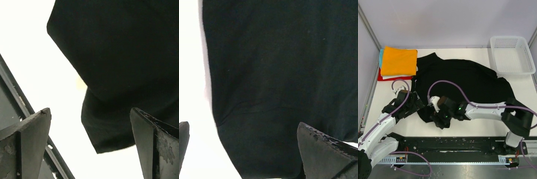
I need to move sideways to line up with the black cloth at pixel x=317, y=63, and the move is 9.7 cm right.
The axial distance from the jaws to the black cloth at pixel x=317, y=63 is 11.0 cm.
